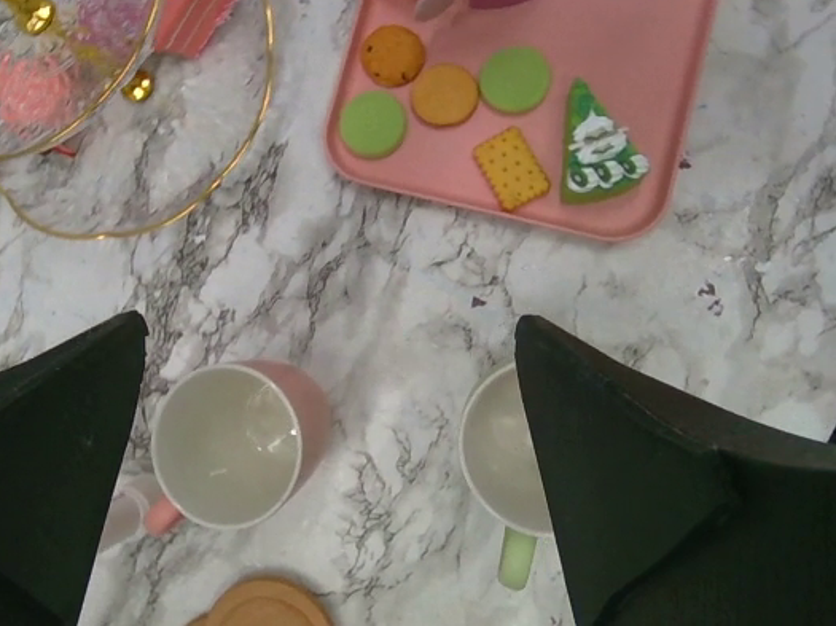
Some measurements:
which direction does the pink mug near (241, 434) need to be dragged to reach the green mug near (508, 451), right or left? right
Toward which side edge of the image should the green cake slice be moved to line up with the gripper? left
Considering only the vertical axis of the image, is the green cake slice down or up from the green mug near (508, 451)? up
